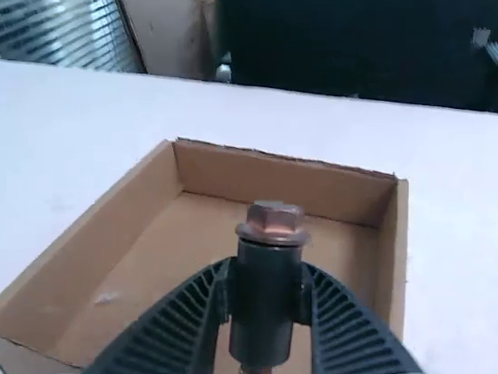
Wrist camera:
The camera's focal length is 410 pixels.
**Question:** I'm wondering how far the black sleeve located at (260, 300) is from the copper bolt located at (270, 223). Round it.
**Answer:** Roughly 0.02m.

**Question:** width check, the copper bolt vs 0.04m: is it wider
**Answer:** No.

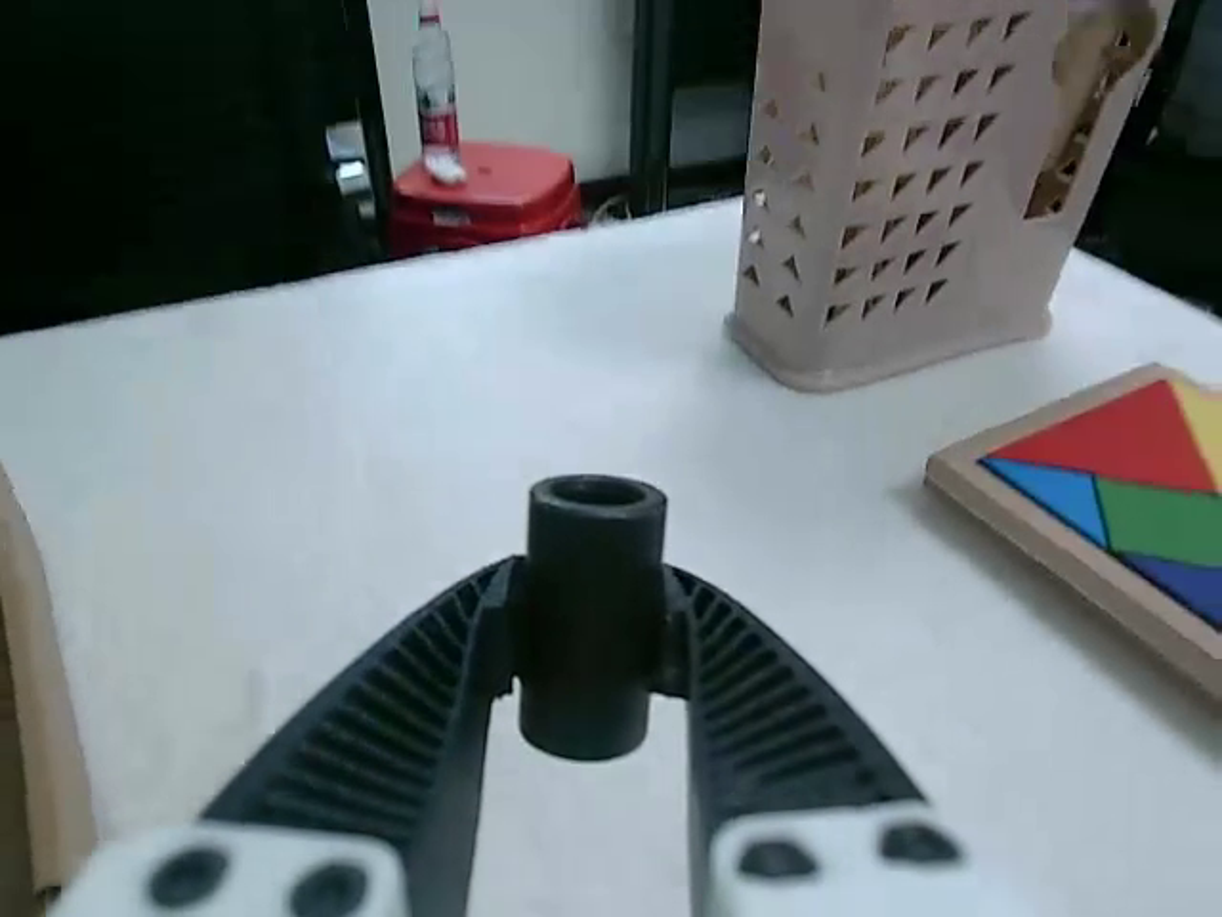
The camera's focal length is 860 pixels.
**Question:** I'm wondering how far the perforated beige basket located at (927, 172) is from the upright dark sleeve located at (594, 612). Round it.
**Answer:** Roughly 0.24m.

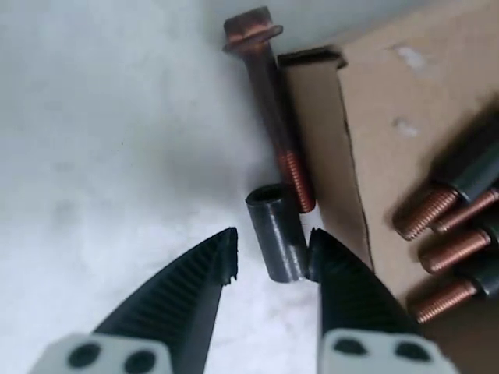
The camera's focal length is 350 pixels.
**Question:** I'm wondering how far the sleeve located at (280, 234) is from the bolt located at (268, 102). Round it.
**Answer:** Roughly 0.05m.

